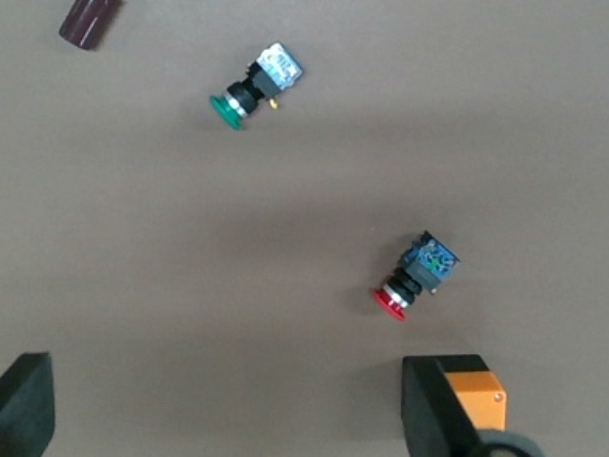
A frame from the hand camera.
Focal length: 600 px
The up/down move of the end effector in its own frame that lines it up with the dark cylinder located at (x=95, y=8) is 138mm up.
The horizontal offset in the image from the tool tip to the dark cylinder located at (x=95, y=8) is 132mm left.
Only counting the approach direction, the dark cylinder located at (x=95, y=8) is forward of the fingertip plane by 348mm.
